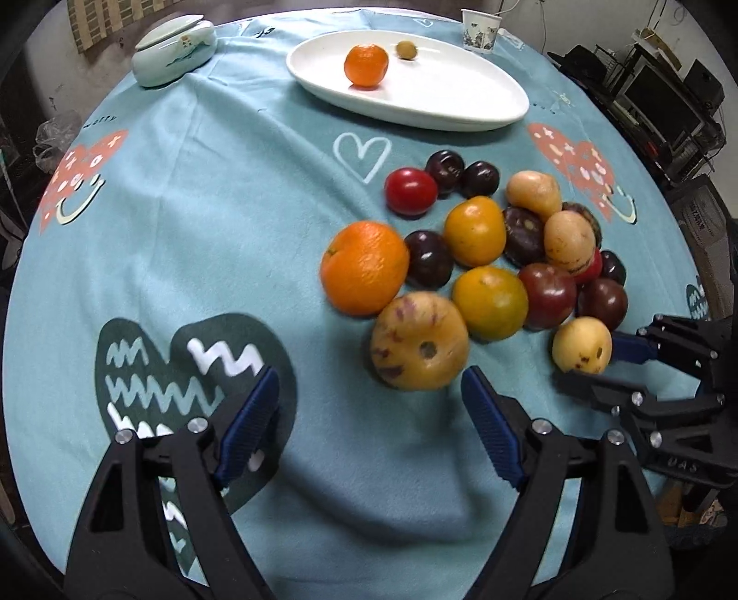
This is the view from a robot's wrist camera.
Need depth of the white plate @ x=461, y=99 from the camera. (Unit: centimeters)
23.3 centimeters

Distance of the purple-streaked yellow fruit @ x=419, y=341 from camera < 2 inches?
No

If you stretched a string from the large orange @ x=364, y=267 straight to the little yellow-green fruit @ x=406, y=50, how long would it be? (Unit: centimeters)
33.2 centimeters

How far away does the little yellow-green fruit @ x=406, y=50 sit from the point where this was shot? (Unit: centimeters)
25.9 centimeters

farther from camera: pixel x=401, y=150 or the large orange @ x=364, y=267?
Pixel x=401, y=150

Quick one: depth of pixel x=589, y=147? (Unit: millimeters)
251 millimeters

